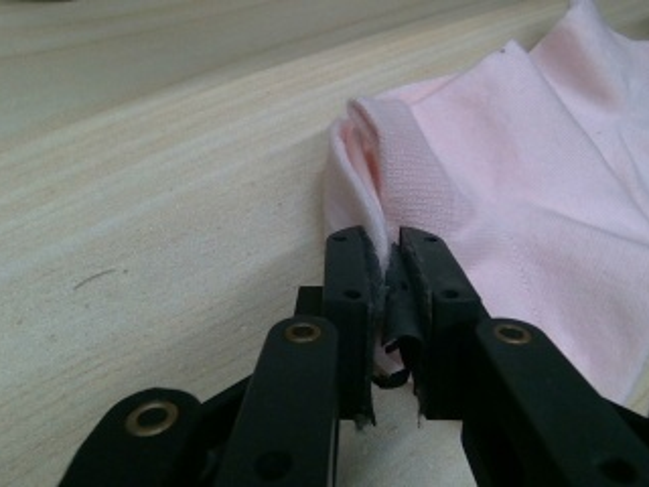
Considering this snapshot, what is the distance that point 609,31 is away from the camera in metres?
0.165

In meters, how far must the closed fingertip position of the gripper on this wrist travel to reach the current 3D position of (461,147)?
0.046

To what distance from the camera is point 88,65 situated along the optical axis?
0.429 feet

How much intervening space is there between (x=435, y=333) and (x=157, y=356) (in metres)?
0.066

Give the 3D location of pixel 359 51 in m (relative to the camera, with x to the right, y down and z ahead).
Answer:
(0.013, -0.067, 0.154)

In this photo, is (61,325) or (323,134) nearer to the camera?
(61,325)

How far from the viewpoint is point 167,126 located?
0.418 feet

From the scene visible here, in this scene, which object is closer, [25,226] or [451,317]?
[451,317]

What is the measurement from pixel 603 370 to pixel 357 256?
0.071 meters

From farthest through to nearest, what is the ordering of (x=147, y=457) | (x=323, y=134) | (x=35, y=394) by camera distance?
(x=323, y=134) → (x=35, y=394) → (x=147, y=457)

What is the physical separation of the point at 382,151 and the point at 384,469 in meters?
0.074

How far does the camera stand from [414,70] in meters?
0.155

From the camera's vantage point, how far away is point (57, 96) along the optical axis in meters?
0.125

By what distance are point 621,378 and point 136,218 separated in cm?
12.6

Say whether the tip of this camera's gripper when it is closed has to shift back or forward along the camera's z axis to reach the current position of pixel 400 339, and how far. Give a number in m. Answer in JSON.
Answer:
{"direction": "back", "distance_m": 0.039}

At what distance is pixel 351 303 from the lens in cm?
6.9

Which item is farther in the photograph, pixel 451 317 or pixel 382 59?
pixel 382 59

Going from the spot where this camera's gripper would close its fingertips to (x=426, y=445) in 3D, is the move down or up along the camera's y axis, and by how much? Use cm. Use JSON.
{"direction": "down", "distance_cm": 4.1}

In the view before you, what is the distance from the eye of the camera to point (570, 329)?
0.105m

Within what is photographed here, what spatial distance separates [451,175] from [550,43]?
0.086 m

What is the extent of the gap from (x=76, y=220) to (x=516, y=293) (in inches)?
4.35

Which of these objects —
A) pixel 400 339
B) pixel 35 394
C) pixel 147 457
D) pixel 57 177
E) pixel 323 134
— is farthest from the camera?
pixel 323 134

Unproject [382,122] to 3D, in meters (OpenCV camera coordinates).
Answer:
(0.014, -0.029, 0.106)

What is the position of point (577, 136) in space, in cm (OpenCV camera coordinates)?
(7.8, -3.3, 13.2)

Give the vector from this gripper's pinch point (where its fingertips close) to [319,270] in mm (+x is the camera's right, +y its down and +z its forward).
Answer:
(-16, 0, 5)

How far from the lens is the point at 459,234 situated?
108mm

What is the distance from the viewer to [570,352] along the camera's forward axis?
104 mm
